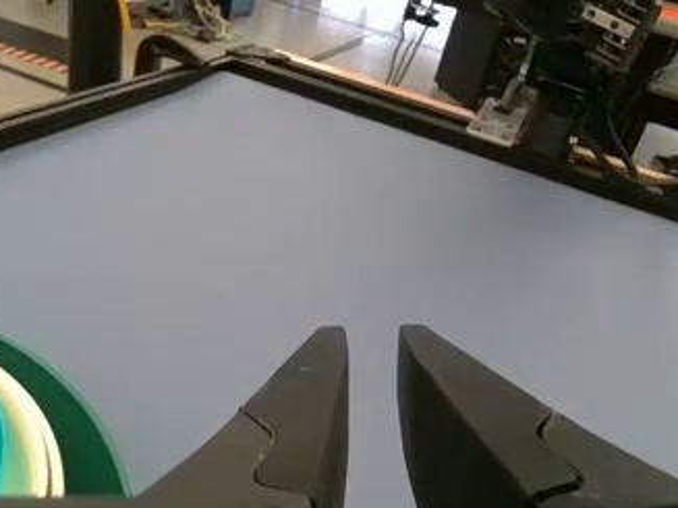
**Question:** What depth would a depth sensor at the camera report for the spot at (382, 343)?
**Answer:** 0.383 m

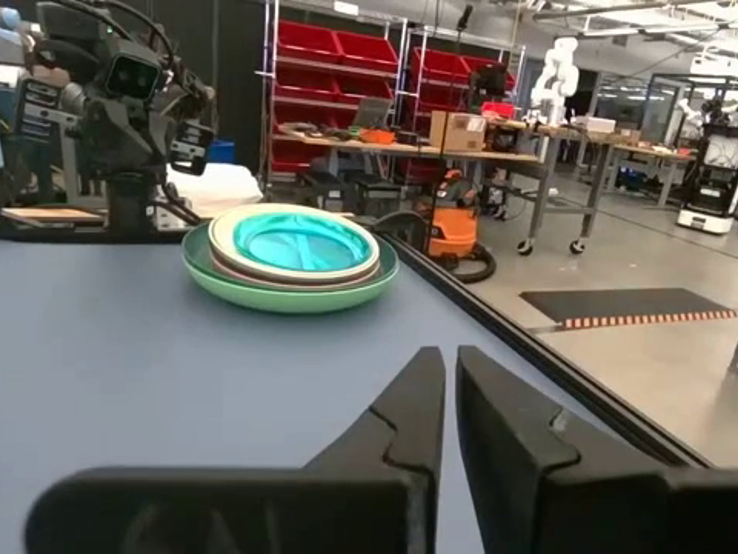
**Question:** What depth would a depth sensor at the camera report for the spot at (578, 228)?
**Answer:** 4.849 m

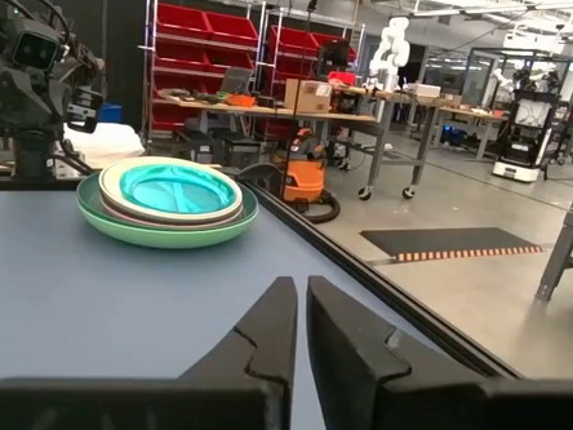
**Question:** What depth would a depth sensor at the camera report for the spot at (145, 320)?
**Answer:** 0.368 m

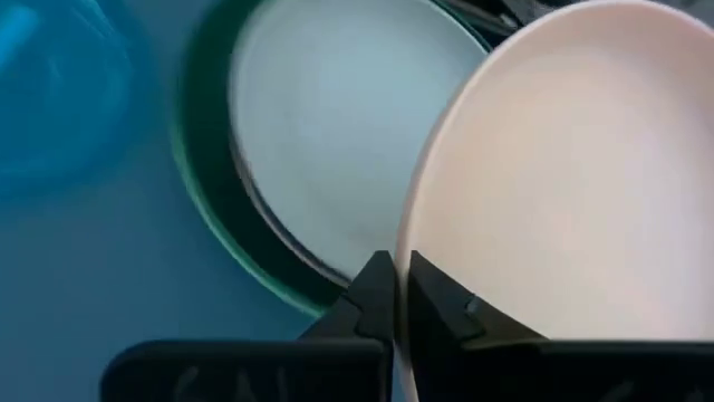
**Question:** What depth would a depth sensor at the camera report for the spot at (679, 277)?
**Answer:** 0.161 m

